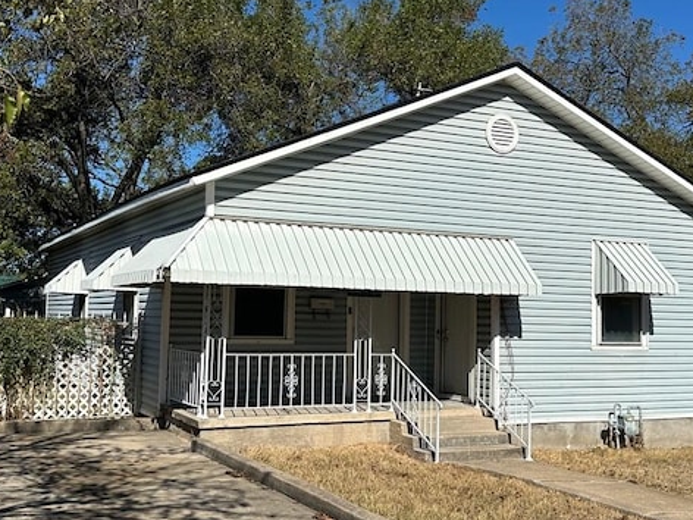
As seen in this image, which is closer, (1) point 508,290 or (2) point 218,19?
(1) point 508,290

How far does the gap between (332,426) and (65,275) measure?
8353 millimetres

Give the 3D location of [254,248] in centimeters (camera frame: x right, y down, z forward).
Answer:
(-125, -15, 1166)

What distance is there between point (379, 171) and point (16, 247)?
528 inches

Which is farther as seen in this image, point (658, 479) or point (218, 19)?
point (218, 19)

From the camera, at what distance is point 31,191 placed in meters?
24.6

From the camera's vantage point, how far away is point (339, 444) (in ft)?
39.7

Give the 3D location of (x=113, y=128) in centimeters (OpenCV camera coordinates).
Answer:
(-703, -397, 2600)

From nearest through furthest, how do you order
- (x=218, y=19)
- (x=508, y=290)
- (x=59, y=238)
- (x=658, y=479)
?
(x=658, y=479), (x=508, y=290), (x=59, y=238), (x=218, y=19)

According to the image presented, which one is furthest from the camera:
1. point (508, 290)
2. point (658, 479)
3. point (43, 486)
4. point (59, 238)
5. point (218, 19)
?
point (218, 19)

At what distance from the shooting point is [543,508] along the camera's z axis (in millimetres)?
8513

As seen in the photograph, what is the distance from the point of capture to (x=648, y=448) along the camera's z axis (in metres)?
14.3

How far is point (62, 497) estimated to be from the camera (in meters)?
8.41

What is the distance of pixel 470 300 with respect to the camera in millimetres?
14113

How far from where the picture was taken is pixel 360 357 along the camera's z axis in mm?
12841

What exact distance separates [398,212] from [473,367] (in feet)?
9.40

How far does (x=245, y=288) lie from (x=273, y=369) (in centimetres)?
144

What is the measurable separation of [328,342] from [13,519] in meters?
6.99

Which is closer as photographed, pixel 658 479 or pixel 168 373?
pixel 658 479

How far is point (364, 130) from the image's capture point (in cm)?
1287

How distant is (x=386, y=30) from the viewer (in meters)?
29.8

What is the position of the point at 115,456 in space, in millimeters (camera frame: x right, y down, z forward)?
(-2934, 2488, 10869)

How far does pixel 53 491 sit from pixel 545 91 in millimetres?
9492
